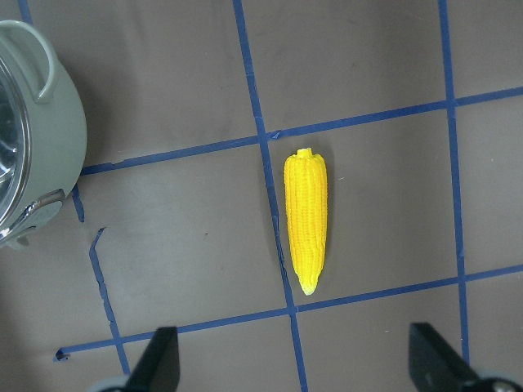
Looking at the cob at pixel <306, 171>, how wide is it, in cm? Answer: From the image, the width of the cob at pixel <306, 171> is estimated at 4.6cm.
